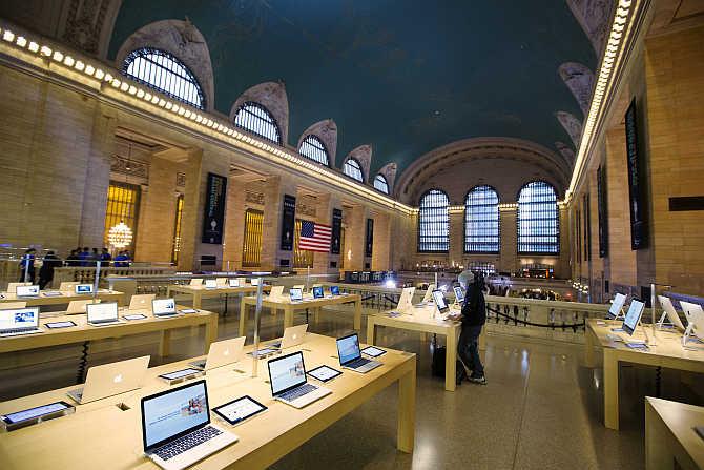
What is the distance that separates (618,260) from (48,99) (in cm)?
1834

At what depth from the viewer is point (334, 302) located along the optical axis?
7.98 meters

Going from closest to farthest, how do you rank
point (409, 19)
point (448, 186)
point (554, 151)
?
point (409, 19), point (554, 151), point (448, 186)

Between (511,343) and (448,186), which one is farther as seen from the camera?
(448,186)

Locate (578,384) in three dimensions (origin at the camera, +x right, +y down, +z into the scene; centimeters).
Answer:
(335, 221, 486)

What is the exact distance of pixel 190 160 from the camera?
14883 millimetres

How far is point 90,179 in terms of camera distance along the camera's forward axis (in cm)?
1089

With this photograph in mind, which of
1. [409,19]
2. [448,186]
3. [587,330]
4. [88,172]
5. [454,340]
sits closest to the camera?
[454,340]

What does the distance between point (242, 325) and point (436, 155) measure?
2685cm

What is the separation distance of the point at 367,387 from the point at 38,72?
1314cm

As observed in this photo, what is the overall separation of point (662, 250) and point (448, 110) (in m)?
18.0

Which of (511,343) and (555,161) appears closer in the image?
(511,343)

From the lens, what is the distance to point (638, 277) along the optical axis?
791 cm

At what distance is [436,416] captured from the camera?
3752mm

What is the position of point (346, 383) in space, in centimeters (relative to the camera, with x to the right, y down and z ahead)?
(-5, 119, 263)

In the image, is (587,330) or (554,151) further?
(554,151)

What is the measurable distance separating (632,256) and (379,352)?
11229 mm

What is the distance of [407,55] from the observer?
16.6 m

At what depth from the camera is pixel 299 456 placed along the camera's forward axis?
288cm

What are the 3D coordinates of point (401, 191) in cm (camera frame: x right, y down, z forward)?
(486, -419, 3191)

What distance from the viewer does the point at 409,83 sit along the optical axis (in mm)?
19031

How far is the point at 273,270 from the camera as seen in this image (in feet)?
58.0

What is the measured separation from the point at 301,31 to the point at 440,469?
1597 centimetres
